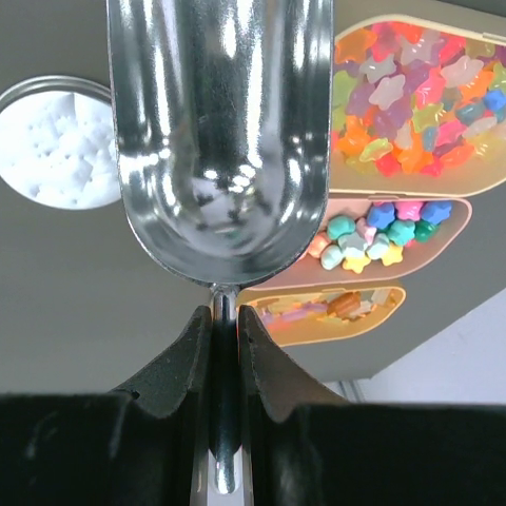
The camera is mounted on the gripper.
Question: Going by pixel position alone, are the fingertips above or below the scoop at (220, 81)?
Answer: below

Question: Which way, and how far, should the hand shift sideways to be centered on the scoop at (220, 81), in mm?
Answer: left 1 millimetre

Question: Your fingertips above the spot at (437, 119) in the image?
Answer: no

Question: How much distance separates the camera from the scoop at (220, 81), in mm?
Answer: ~115 millimetres

